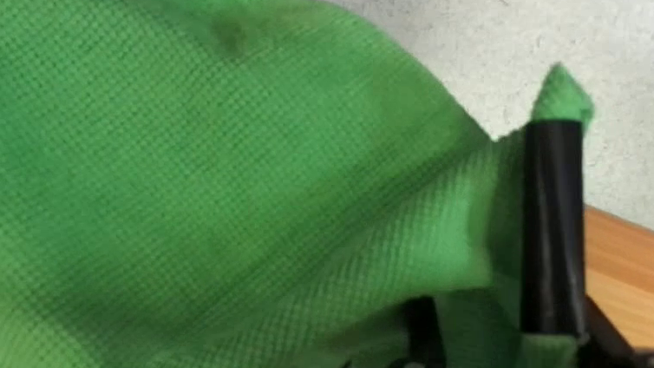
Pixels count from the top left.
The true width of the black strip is 0.013 meters.
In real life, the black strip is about 0.046 meters long.
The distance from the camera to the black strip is 0.133 meters.
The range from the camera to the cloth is 0.157 meters.
